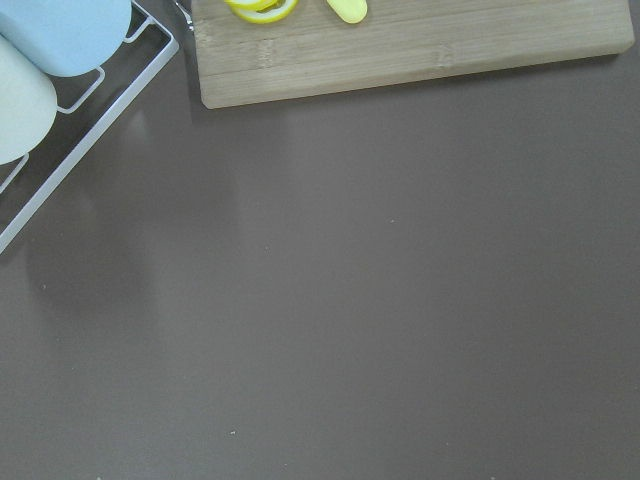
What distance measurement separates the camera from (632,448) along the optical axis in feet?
1.13

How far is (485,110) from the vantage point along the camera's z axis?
363 millimetres

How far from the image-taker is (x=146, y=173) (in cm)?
36.9

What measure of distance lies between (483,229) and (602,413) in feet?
0.53

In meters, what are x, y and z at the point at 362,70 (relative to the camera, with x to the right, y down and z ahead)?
(0.032, -0.131, 0.353)

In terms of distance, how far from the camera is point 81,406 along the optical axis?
1.178ft

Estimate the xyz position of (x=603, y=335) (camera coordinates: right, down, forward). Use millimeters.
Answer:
(213, 70, 349)

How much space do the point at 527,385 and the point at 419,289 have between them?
0.11 metres

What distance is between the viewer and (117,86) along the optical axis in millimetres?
371

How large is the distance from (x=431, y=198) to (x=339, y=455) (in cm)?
20.8

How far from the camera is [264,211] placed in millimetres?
363

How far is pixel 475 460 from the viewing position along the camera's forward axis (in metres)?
0.35

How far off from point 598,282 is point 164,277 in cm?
33.3

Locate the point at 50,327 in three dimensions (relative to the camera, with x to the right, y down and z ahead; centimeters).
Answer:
(-21.1, 6.6, 36.4)

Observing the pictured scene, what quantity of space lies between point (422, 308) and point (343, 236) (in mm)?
82

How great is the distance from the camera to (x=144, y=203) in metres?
0.37

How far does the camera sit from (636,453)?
34.3 centimetres

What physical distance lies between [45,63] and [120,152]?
0.324 ft
